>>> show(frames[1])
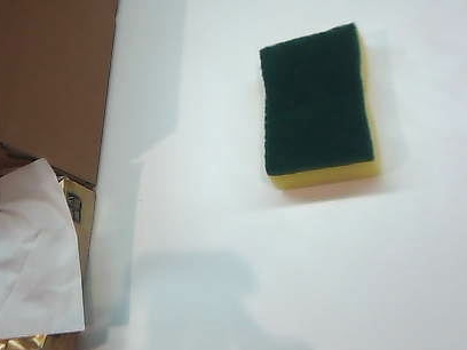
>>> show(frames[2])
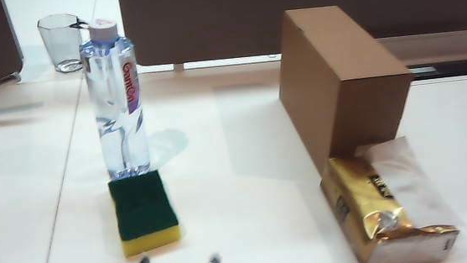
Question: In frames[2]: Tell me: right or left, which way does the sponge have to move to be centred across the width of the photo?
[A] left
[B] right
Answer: B

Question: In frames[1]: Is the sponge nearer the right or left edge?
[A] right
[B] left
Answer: A

